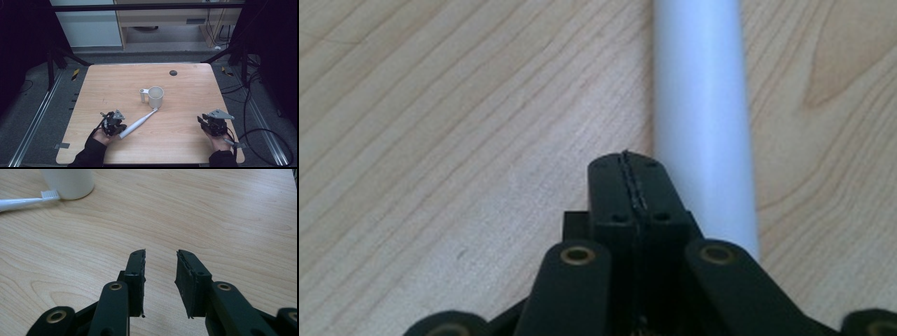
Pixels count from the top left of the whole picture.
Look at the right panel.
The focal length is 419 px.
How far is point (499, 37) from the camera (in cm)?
13.4
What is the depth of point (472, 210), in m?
0.119
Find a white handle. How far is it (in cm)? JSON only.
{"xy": [703, 108], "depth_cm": 11.2}
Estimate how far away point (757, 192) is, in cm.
12.1
